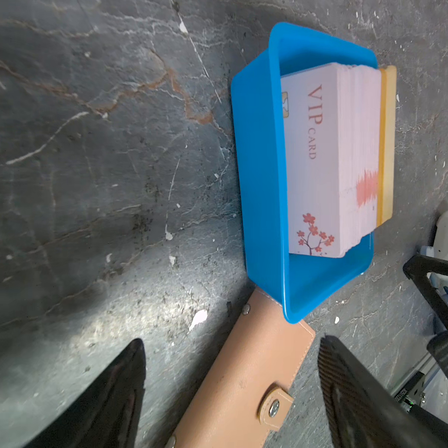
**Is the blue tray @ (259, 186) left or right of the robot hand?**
My answer: right.

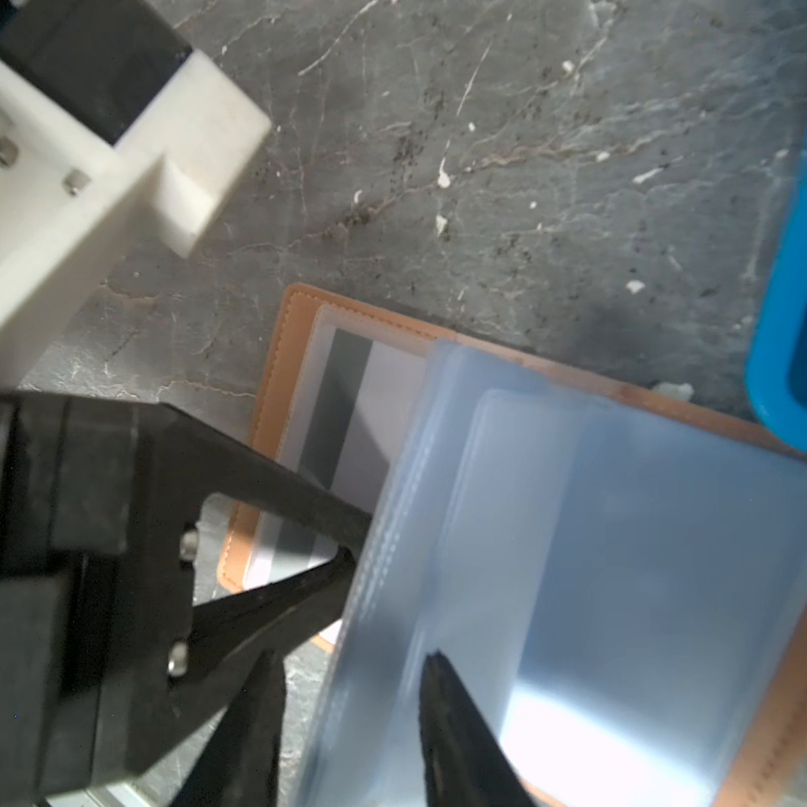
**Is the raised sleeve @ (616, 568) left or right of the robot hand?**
My answer: right.

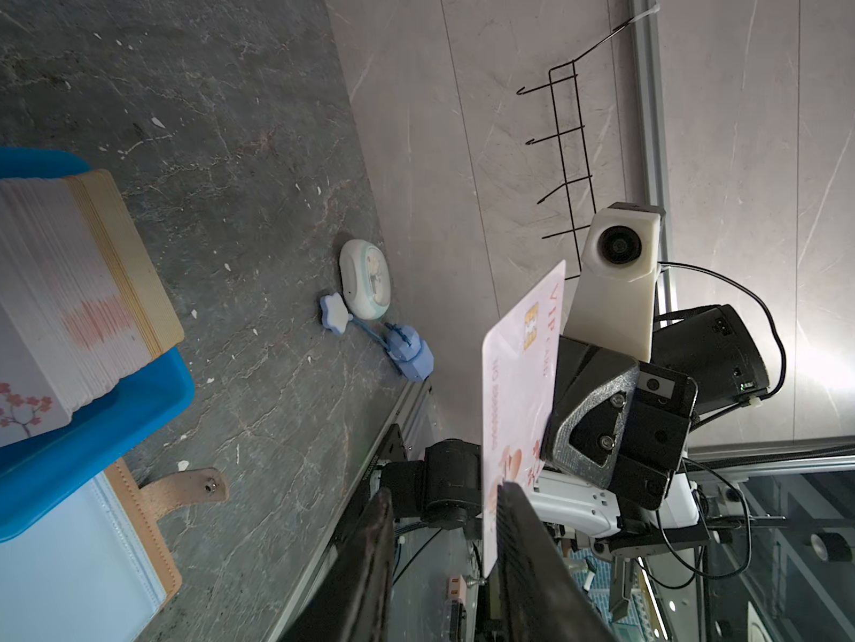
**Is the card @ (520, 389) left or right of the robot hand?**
My answer: right.

